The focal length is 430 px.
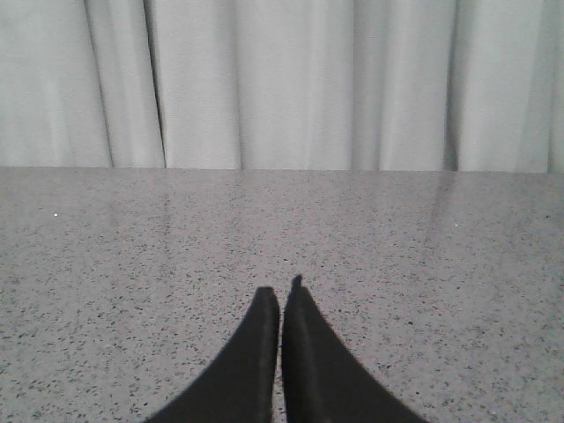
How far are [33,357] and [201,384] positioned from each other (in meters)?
0.23

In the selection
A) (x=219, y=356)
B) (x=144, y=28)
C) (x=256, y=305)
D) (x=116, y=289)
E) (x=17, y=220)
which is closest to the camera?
(x=219, y=356)

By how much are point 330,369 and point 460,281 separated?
29.3cm

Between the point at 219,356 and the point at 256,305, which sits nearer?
the point at 219,356

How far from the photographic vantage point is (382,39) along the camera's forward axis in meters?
0.58

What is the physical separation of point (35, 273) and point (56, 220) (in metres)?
0.11

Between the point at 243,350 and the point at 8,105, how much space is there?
2.032 ft

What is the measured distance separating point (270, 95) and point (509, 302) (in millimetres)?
403

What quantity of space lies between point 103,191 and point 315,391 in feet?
1.66

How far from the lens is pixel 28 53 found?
1.783 ft

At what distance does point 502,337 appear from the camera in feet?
0.90

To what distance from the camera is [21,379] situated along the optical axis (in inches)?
9.27

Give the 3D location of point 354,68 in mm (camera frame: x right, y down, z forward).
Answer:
(98, -171, 594)

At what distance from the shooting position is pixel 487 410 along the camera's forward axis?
0.22m

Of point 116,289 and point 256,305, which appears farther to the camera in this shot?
point 116,289

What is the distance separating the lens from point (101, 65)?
56.1 centimetres

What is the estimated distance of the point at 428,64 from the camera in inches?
22.75

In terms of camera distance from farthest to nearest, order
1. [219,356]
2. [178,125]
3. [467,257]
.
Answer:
[178,125] → [467,257] → [219,356]

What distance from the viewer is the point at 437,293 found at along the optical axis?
0.32m

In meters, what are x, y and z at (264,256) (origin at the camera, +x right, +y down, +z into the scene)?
(-0.015, 0.053, 0.371)

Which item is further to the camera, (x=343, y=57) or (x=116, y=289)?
(x=343, y=57)

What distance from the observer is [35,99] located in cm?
56.5

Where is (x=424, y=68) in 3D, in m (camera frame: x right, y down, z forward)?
(0.187, -0.166, 0.577)
